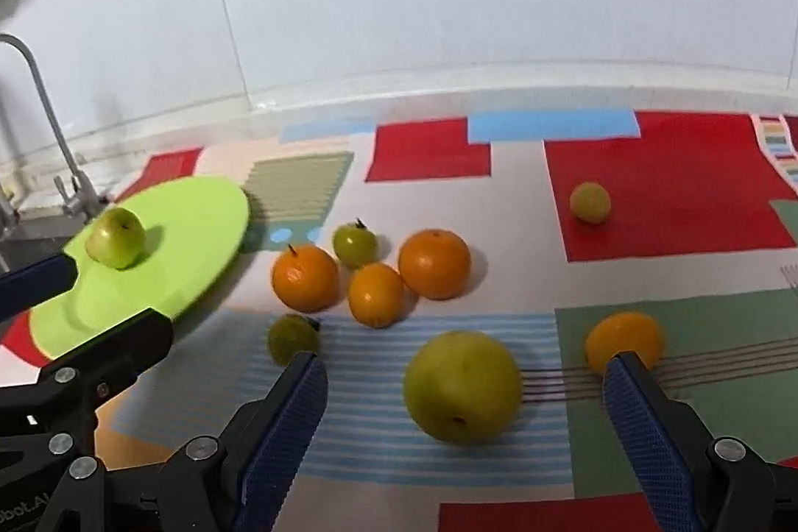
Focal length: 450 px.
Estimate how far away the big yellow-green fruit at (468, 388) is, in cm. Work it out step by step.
True size ~ 4.9 cm
Endpoints: (403, 388), (523, 388)
Size in the image = 523 - 403 = 120 px
Distance = focal length * true size / size in the image = 450 * 4.9 / 120 = 18.4 cm
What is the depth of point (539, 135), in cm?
40.0
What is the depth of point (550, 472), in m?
0.174
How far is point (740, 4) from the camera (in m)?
0.352
